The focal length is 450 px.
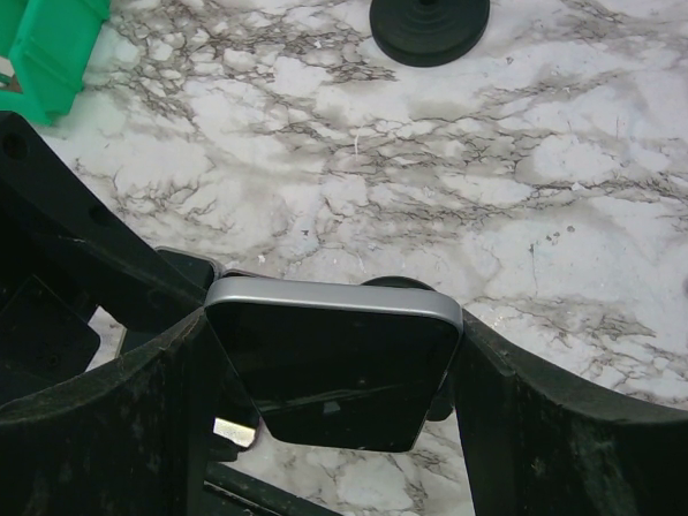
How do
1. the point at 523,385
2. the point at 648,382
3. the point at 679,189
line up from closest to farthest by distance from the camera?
the point at 523,385 → the point at 648,382 → the point at 679,189

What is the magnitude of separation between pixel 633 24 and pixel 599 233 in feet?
0.648

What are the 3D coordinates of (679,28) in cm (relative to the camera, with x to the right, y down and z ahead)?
(29.3, -20.1, 38.6)

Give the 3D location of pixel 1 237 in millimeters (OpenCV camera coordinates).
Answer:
(-113, -7, 149)

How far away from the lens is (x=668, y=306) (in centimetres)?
34.0

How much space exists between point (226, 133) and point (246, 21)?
0.421 ft

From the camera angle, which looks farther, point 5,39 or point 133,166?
point 5,39

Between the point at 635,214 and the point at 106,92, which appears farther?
the point at 106,92

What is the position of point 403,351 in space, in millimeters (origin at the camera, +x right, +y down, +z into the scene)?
(17, 26, 127)

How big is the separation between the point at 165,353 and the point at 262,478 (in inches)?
12.30

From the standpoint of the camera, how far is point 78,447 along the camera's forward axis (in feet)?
0.227

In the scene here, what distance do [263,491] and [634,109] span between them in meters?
0.447

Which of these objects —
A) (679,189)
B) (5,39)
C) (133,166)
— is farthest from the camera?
(5,39)

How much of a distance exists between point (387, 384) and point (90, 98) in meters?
0.499

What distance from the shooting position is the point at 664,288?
34.3 centimetres

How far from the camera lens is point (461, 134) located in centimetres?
40.2

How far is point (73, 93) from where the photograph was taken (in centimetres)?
48.9

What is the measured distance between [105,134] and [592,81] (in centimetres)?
47.8

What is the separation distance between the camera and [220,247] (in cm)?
42.2

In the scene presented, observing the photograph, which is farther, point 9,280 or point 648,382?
point 648,382

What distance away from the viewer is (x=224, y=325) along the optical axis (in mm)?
126

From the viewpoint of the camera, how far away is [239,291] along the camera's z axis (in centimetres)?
11.7

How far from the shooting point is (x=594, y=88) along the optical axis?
38.9 centimetres
